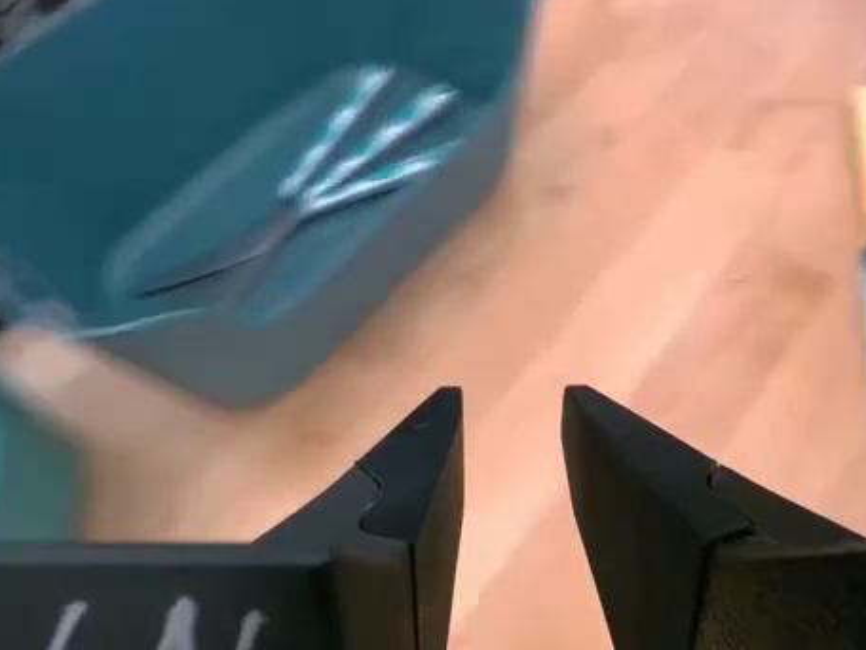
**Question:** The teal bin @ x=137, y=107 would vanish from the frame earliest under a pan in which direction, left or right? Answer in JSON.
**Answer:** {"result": "right"}

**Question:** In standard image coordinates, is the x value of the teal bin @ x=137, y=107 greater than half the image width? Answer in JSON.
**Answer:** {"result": "no"}

